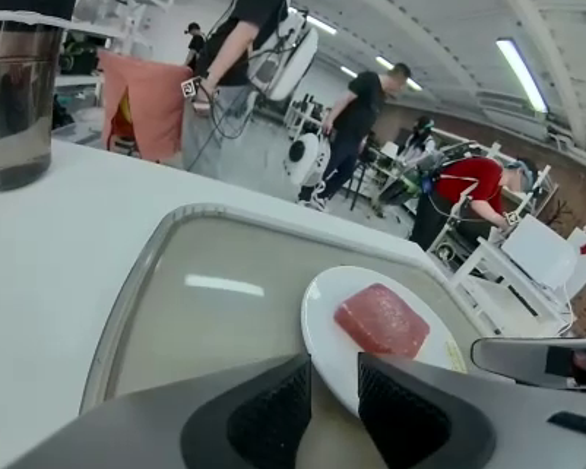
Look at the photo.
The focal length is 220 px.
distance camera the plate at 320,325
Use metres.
roughly 0.14 m
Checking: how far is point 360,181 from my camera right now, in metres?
roughly 2.59 m
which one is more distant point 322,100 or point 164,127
point 322,100
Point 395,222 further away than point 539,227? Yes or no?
yes
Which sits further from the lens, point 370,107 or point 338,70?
point 338,70
